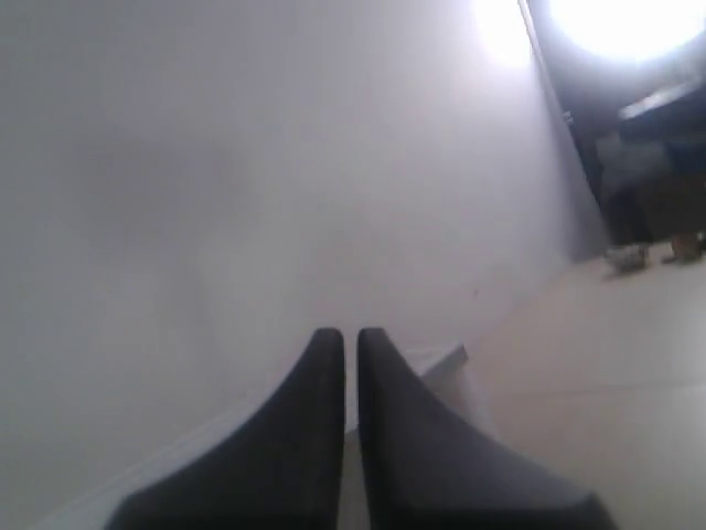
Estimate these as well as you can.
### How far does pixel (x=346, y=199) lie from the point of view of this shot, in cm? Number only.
117.6

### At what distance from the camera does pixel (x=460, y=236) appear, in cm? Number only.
155.1

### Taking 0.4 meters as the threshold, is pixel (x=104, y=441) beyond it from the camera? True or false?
true

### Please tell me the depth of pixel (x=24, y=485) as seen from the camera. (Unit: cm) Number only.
58.4

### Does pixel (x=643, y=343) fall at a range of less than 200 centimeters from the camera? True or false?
true

